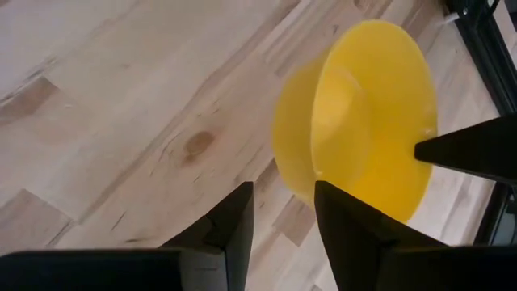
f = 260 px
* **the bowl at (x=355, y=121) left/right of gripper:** right
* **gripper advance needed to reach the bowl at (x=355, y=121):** 9cm
